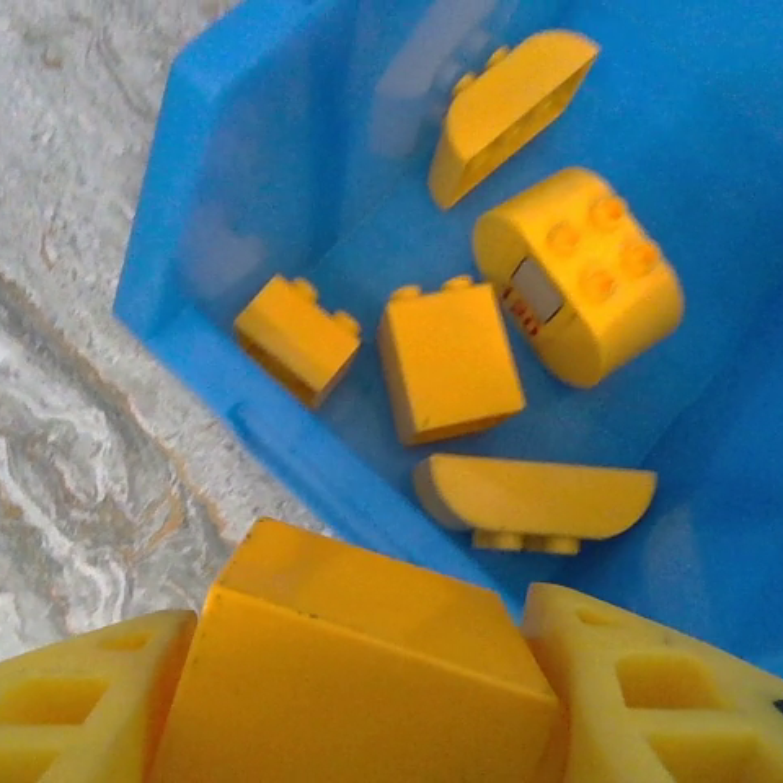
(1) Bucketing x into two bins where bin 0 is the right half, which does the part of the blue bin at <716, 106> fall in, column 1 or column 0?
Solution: column 0
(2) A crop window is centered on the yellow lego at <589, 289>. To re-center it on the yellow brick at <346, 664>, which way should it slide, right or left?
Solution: left
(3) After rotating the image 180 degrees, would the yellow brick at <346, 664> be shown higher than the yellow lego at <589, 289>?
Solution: yes
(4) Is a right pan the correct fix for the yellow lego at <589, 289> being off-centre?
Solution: yes
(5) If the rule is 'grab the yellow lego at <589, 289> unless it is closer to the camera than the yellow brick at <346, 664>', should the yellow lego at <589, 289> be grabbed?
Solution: yes
